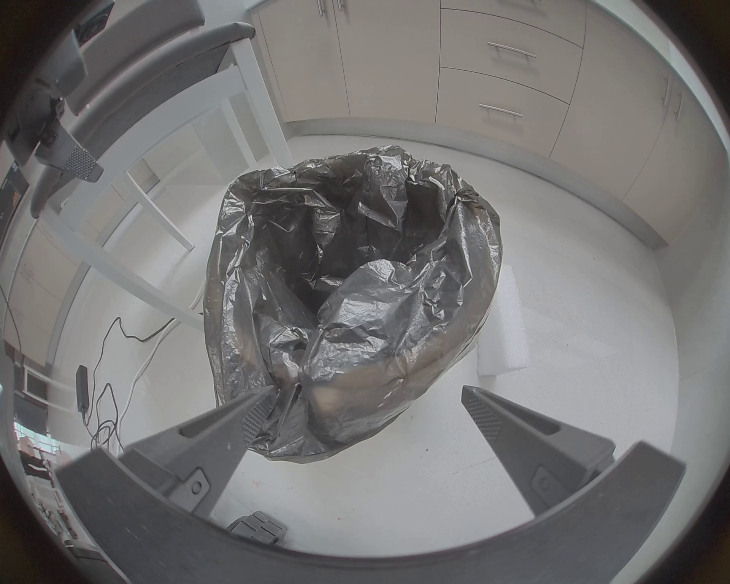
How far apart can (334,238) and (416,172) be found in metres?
0.109

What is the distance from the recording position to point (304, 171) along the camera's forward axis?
0.586 feet

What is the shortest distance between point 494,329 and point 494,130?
28.55 inches

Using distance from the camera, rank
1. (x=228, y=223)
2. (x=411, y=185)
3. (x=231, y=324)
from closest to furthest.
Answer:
1. (x=231, y=324)
2. (x=228, y=223)
3. (x=411, y=185)

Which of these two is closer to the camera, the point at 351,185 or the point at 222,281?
the point at 222,281

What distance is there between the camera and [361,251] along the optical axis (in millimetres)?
215

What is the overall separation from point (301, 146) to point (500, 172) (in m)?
0.924

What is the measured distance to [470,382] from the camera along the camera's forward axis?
0.293 m

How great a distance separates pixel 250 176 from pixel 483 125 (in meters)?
0.793

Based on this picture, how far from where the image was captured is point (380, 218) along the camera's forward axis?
0.183 meters

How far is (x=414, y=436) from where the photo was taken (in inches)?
10.31

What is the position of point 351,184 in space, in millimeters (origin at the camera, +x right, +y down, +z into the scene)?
(-14, -111, 187)

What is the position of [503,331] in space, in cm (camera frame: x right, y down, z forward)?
(19.0, 5.3, 23.2)

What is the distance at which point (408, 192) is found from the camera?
6.56 inches

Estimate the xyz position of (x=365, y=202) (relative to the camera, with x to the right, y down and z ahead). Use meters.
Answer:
(0.000, -0.089, 0.185)

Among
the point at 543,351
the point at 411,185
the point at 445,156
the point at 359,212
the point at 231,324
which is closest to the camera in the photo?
the point at 231,324

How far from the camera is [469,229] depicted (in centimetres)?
10.4

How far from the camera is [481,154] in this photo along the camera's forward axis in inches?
24.90

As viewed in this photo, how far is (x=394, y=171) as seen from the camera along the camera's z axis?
16.2 cm

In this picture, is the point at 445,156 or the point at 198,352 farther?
the point at 445,156

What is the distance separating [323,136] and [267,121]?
0.887 m

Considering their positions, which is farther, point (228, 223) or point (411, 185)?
point (411, 185)

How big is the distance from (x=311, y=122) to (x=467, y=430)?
130.3 cm
